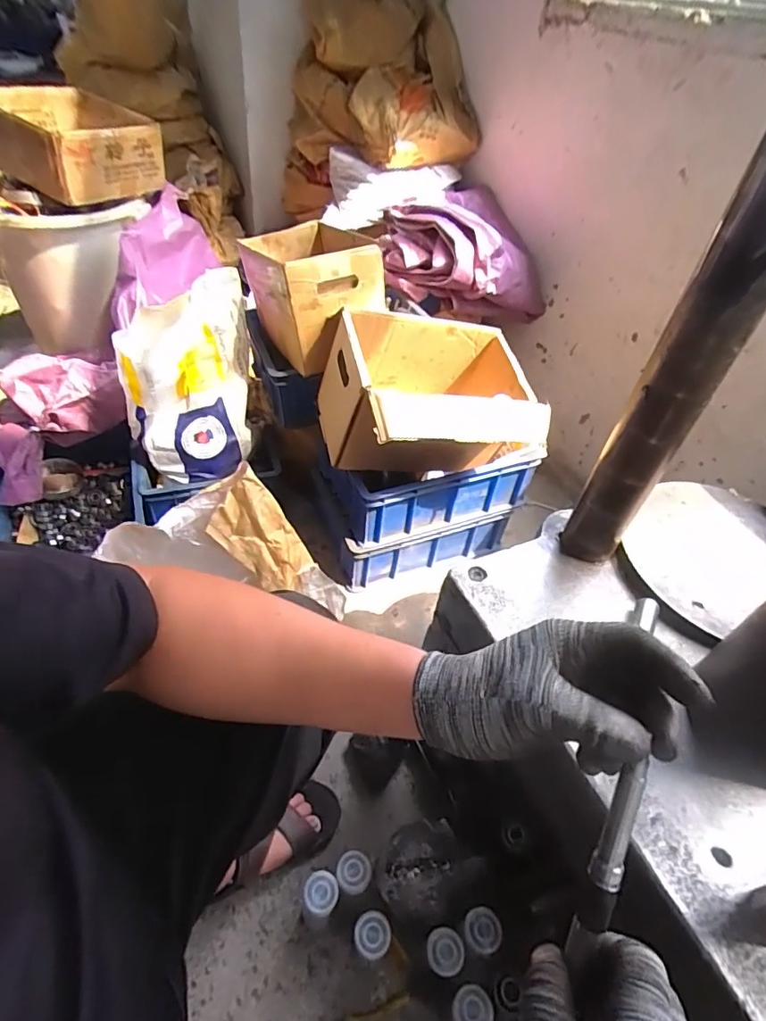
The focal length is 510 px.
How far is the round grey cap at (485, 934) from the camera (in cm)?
63.4
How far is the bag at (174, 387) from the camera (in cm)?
102.2
